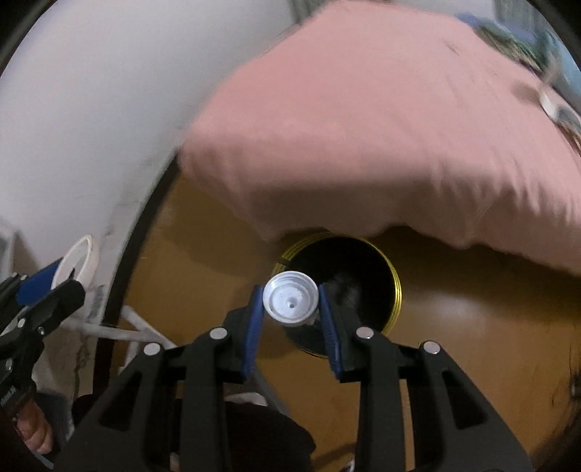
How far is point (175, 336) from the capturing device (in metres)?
0.70

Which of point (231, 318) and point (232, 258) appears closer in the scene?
point (231, 318)

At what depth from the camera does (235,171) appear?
39.7 cm

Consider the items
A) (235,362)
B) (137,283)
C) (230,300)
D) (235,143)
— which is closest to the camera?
(235,362)

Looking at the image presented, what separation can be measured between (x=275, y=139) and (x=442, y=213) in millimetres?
316

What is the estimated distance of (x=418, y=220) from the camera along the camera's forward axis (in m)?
0.37

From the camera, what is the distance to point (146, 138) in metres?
0.80

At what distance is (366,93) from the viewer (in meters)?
0.36

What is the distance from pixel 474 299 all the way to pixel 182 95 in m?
1.55

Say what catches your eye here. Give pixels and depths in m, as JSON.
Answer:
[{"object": "dark bin", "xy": [394, 289], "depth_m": 0.380}, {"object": "white cap", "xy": [289, 303], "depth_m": 0.113}]

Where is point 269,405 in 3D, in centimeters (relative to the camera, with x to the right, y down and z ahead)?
(-5.9, 45.6, 48.1)

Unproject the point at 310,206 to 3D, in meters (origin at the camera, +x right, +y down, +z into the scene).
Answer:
(0.034, -0.057, 0.393)

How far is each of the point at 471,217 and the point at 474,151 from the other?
11.8cm

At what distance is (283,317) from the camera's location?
108 mm

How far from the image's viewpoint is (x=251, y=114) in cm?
39.7

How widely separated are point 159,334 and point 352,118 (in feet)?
3.00

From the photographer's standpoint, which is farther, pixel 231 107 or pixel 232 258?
pixel 232 258

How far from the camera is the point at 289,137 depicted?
34.5cm
